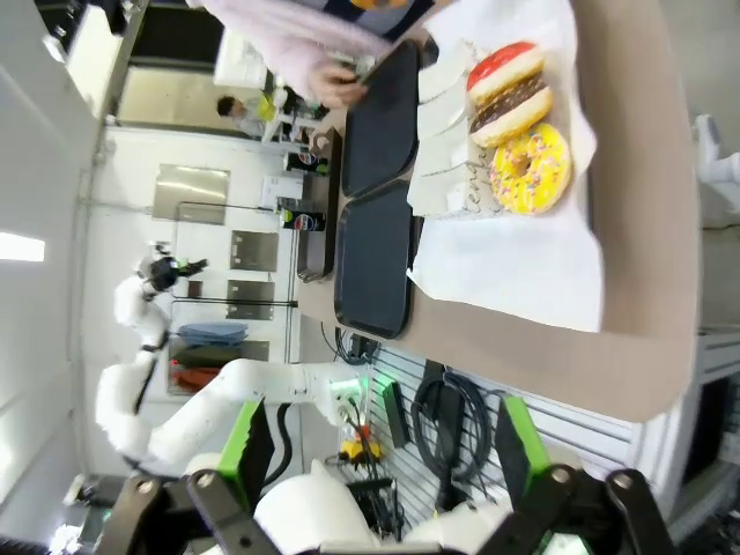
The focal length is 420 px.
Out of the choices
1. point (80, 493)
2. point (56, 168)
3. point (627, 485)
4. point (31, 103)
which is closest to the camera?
point (627, 485)

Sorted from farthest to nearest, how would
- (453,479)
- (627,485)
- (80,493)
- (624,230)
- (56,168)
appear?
(56,168), (453,479), (80,493), (624,230), (627,485)

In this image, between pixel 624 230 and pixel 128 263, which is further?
pixel 128 263

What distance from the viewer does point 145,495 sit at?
80mm

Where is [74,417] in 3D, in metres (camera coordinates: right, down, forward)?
(-2.810, 1.237, 3.296)

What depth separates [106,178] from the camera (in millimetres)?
3599

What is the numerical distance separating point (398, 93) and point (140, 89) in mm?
4203

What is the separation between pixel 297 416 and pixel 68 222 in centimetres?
284.4

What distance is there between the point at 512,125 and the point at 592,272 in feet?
0.458

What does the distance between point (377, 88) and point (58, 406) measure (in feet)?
12.623

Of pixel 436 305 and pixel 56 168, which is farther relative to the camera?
pixel 56 168

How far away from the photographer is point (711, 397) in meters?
0.470

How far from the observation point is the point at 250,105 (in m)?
3.366

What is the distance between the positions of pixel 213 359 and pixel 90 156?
2.417 m

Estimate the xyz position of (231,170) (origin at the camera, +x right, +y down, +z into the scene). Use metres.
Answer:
(-1.327, -1.208, 3.992)

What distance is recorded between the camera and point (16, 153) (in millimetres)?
2156

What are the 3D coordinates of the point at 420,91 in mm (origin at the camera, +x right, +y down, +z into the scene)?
(77, -271, 530)

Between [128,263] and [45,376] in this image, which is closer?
[45,376]

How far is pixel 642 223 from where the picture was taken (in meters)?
0.289

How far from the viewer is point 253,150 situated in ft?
13.254

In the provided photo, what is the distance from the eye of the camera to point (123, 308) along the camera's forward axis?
1.040 meters

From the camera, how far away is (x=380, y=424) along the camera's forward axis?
1.033 metres

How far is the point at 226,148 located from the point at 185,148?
0.420 m
